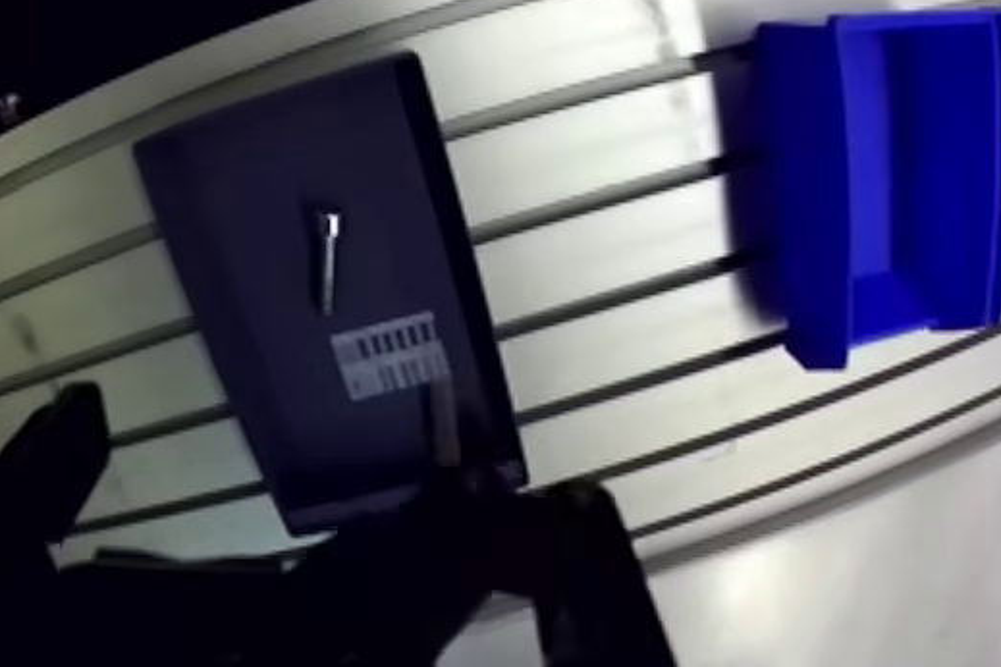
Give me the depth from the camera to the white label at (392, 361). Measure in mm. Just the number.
353
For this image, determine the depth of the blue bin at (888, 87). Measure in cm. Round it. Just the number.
30
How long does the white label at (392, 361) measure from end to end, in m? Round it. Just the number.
0.05
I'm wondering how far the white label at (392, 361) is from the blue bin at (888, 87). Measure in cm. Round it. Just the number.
29
